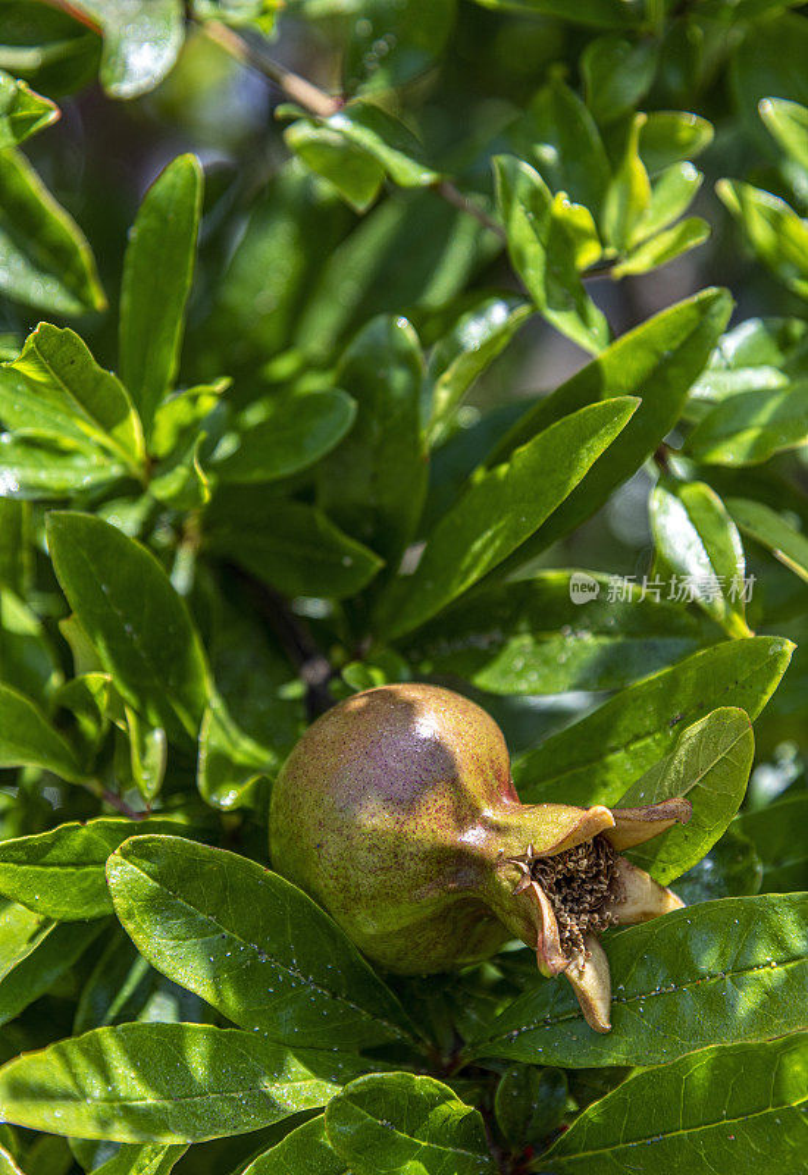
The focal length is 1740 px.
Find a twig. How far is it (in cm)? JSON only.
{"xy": [322, 106], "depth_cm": 41.5}
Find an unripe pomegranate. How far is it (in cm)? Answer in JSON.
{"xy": [453, 843], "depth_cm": 31.0}
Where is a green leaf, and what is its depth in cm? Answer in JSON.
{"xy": [249, 946], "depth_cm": 31.3}
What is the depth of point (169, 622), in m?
0.355
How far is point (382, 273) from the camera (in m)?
0.463
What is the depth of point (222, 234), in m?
0.486
